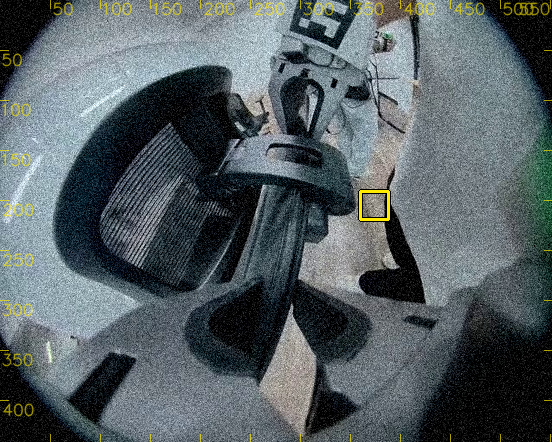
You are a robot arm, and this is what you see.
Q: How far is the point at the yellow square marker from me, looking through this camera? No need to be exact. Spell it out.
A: thirty-four inches
